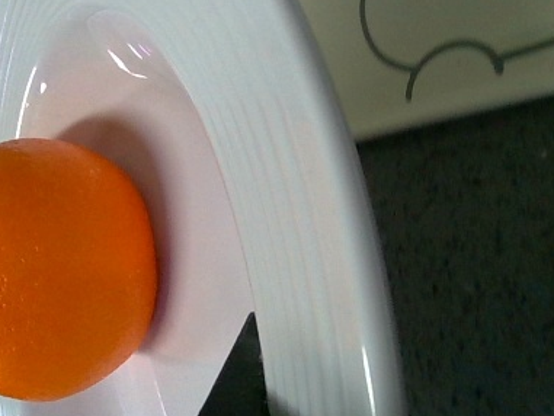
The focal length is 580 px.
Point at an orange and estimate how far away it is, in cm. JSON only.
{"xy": [38, 250], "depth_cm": 13.8}
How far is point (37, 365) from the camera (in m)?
0.142
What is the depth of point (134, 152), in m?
0.164
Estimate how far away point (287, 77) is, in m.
0.066
